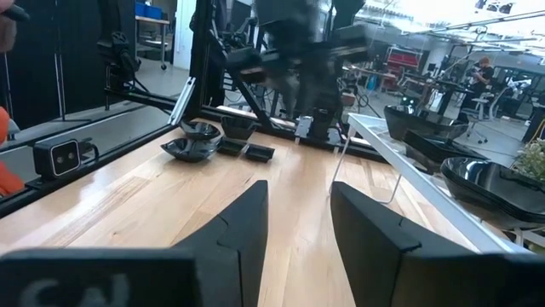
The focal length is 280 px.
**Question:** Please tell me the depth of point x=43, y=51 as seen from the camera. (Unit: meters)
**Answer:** 1.788 meters.

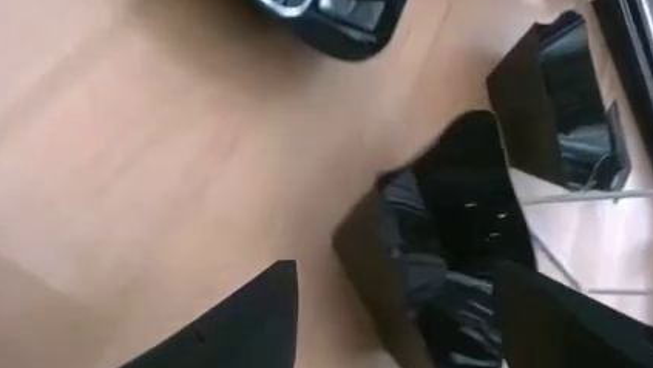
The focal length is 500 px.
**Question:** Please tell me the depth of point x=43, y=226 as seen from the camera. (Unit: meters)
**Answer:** 0.114 meters.

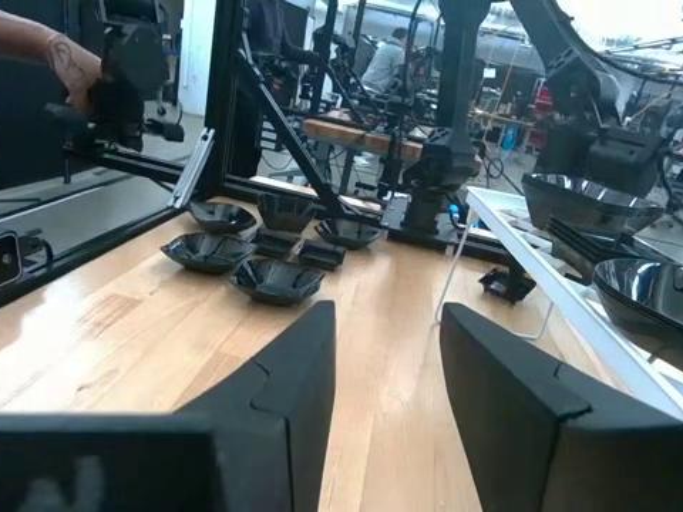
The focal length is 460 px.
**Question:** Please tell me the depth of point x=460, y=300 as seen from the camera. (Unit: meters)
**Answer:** 0.583 meters.

